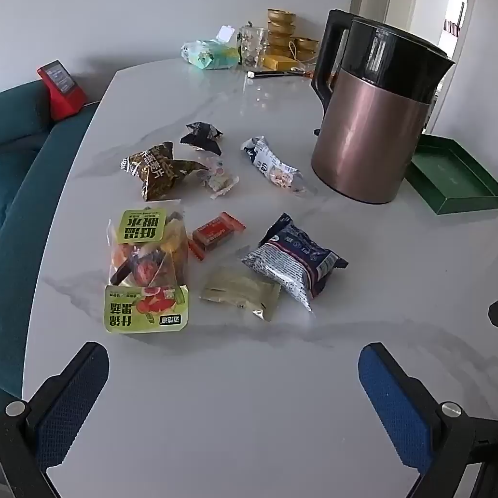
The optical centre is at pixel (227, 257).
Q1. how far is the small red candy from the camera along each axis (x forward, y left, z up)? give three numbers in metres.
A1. (0.301, 0.013, 0.026)

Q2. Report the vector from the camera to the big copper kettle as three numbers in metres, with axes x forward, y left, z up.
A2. (0.307, -0.169, 0.161)

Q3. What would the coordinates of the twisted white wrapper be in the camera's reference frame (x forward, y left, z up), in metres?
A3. (0.379, -0.053, 0.125)

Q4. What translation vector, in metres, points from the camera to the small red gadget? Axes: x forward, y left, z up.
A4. (0.700, 0.524, 0.522)

